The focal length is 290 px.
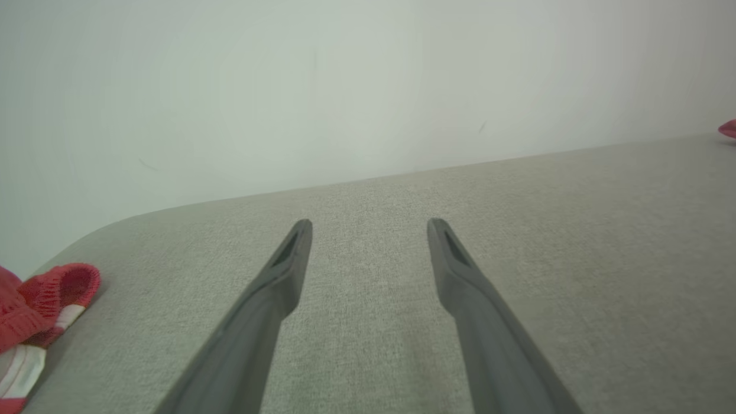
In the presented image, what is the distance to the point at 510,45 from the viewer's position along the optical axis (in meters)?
0.46

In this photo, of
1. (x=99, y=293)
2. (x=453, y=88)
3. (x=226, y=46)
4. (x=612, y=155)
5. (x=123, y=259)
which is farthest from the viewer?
(x=453, y=88)

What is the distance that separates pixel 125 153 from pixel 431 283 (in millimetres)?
558

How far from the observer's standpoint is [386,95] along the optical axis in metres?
0.47

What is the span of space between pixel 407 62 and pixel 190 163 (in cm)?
39.9

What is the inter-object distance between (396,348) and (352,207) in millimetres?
159

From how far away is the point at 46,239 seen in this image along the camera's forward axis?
53.5 cm

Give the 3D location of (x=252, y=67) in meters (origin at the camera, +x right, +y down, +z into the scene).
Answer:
(-0.175, -0.211, 0.437)

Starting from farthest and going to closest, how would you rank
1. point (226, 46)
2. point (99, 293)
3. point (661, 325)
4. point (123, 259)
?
point (226, 46) → point (123, 259) → point (99, 293) → point (661, 325)

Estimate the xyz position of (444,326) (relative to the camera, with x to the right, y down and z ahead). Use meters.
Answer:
(0.043, 0.067, 0.158)

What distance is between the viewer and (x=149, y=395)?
0.14 meters

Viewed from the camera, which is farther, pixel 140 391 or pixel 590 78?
pixel 590 78

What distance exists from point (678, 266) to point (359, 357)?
20.8 centimetres

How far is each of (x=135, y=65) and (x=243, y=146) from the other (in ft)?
0.62

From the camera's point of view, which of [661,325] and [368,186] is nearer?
[661,325]

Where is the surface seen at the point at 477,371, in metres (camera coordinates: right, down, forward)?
(0.027, 0.041, 0.069)

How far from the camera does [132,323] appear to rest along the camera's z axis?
0.19m

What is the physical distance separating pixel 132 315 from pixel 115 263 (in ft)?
0.35

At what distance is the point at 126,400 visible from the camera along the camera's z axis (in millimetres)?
141

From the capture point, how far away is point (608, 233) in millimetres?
206

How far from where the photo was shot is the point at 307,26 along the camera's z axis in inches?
16.55

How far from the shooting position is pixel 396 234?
0.23 meters

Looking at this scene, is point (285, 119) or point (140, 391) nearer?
point (140, 391)
